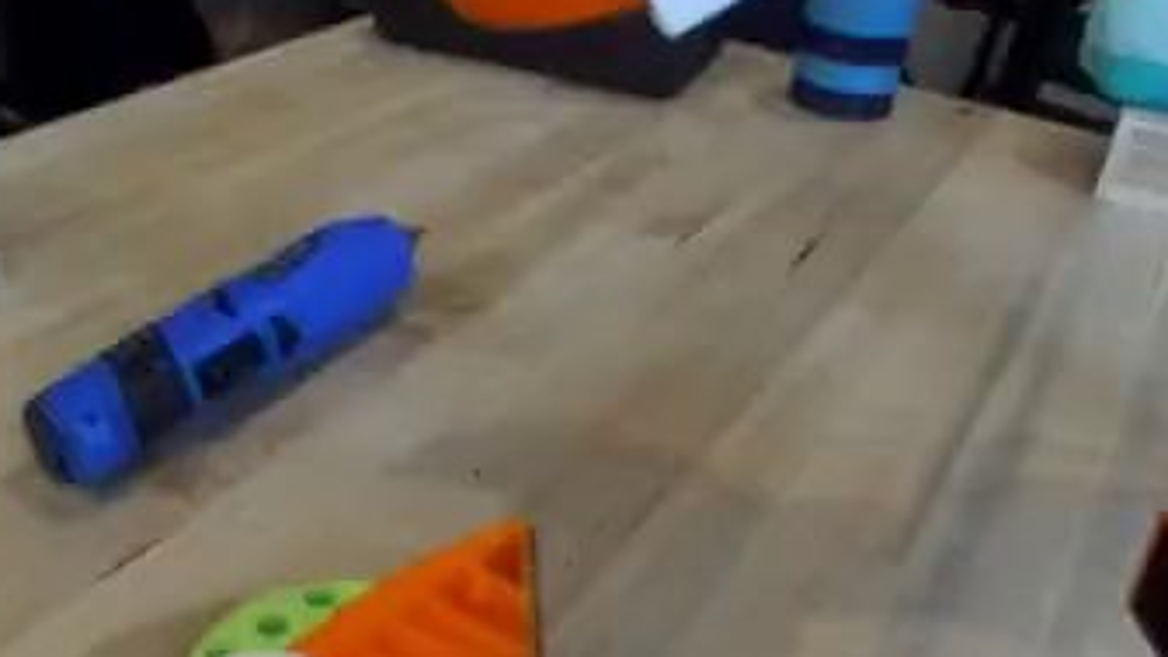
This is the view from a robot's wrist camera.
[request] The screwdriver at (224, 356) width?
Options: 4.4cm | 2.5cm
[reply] 4.4cm
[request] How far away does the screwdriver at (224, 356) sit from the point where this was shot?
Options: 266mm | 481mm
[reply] 481mm
